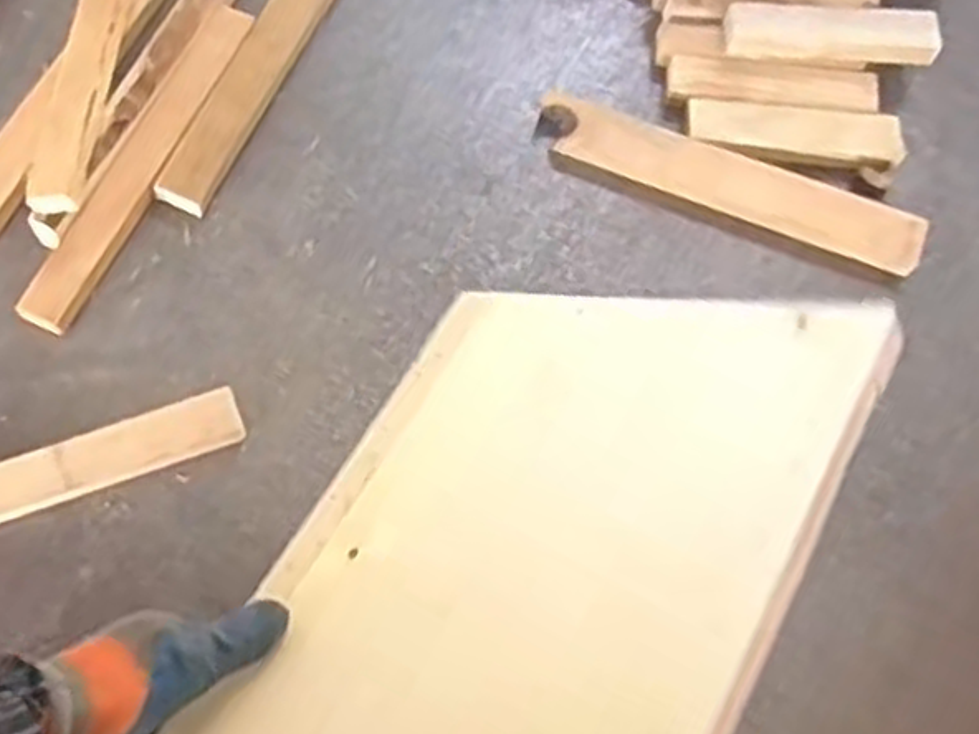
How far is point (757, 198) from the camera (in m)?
0.778
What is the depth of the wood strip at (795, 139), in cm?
80.0
